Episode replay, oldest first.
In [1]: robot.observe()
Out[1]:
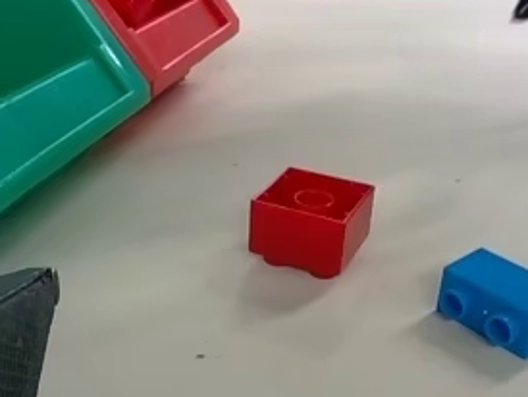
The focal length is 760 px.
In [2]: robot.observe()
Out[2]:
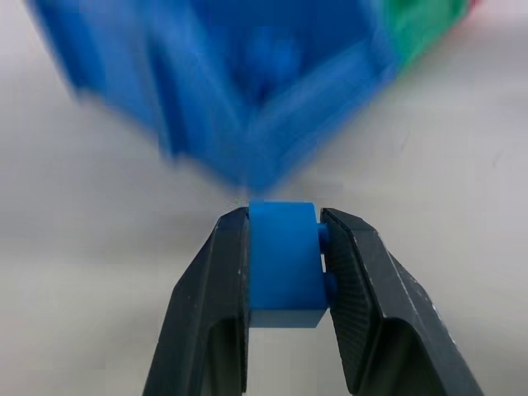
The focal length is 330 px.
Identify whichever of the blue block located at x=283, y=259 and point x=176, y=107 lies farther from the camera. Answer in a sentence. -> Comparing the blue block located at x=283, y=259 with point x=176, y=107, the object at greater depth is point x=176, y=107.
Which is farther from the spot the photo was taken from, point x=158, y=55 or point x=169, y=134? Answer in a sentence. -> In this photo, of point x=158, y=55 and point x=169, y=134, the more distant one is point x=169, y=134.
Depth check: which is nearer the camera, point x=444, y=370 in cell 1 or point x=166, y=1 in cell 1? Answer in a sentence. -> Comparing point x=444, y=370 in cell 1 and point x=166, y=1 in cell 1, the smaller distance from the camera belongs to point x=444, y=370 in cell 1.
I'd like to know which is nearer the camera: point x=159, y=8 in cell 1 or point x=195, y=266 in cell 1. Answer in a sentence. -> Between point x=159, y=8 in cell 1 and point x=195, y=266 in cell 1, the one more in the foreground is point x=195, y=266 in cell 1.
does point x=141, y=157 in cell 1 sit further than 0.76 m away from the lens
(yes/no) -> No
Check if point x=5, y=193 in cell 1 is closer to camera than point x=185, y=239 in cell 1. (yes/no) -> Yes
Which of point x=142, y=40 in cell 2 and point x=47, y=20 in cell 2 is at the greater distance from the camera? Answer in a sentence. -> Ranking point x=142, y=40 in cell 2 and point x=47, y=20 in cell 2 by depth, the farther comes out as point x=47, y=20 in cell 2.
